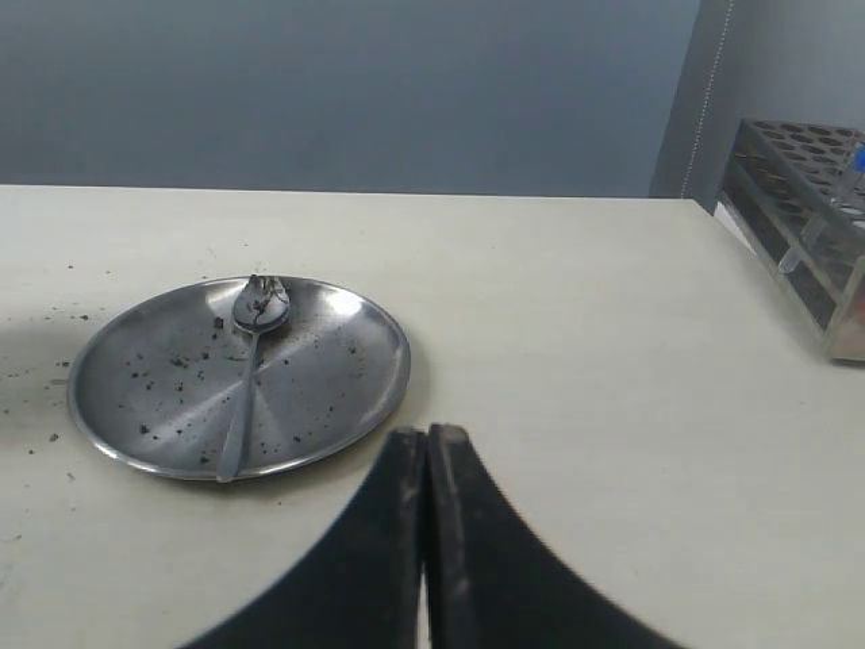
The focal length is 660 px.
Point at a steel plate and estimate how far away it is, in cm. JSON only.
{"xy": [323, 379], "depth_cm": 42.4}
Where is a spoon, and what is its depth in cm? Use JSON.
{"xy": [250, 365], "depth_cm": 42.6}
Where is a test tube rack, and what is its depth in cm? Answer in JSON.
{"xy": [804, 230], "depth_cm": 53.6}
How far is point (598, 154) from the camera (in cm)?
97.7
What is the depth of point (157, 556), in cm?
32.1
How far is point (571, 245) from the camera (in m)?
0.616
